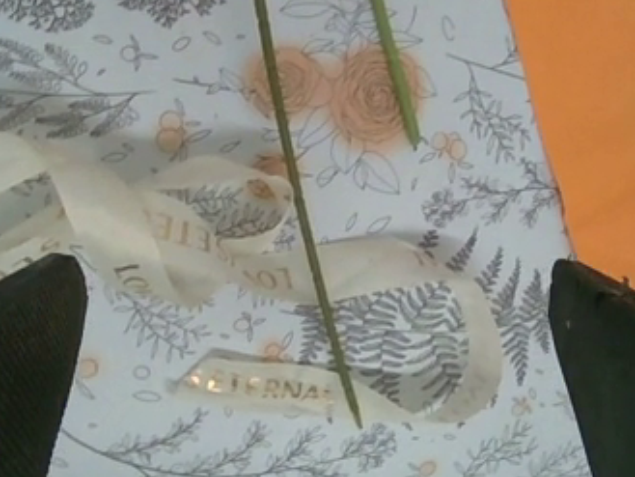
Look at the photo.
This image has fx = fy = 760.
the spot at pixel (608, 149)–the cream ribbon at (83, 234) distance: 255 mm
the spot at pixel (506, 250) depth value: 367 mm
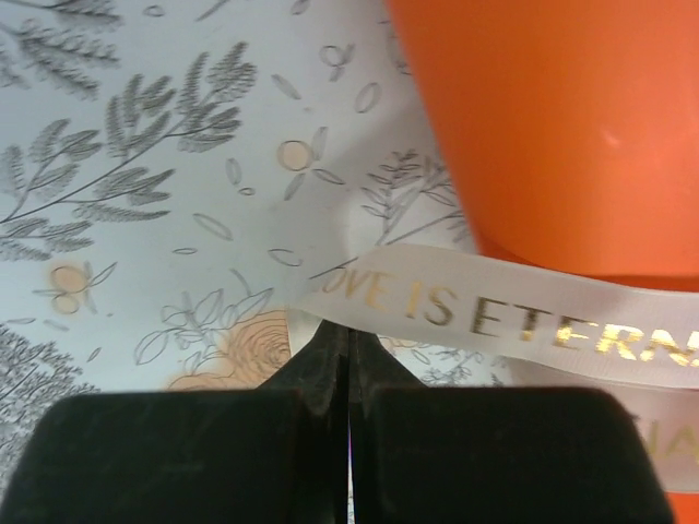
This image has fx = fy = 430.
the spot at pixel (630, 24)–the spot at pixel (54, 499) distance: 132 mm
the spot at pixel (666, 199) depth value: 117 mm
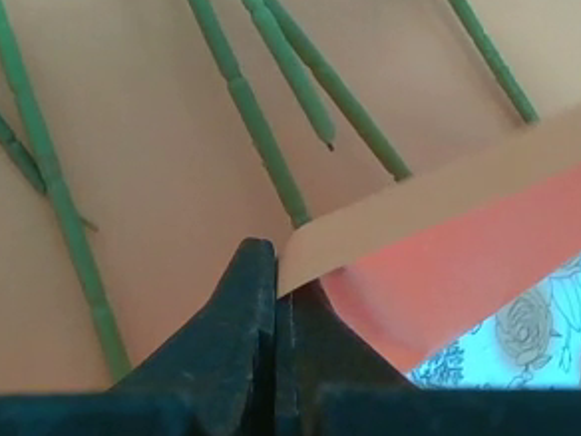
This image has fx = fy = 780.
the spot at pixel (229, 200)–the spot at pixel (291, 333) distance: 114 mm
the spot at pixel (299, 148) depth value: 225 mm
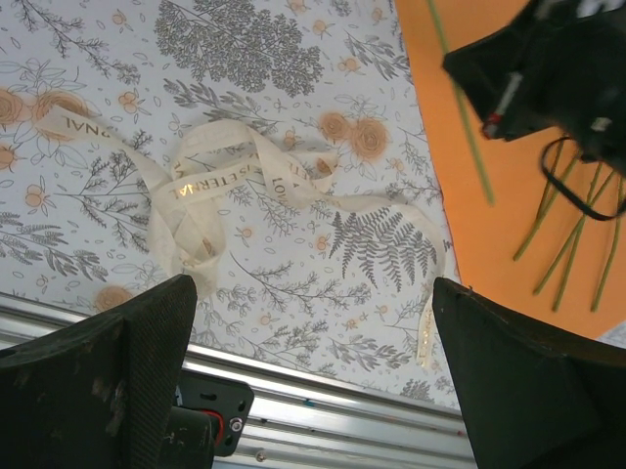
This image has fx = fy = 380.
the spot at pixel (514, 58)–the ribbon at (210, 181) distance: 250 mm
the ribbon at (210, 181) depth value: 342 mm
